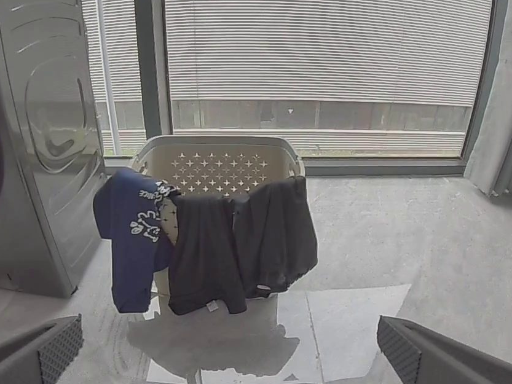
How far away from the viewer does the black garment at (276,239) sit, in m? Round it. 0.62m
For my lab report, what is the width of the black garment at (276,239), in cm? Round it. 16cm
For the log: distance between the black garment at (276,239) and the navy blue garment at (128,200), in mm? 301mm
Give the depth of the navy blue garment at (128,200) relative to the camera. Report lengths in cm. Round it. 62cm
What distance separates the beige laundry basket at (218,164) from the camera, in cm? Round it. 88cm
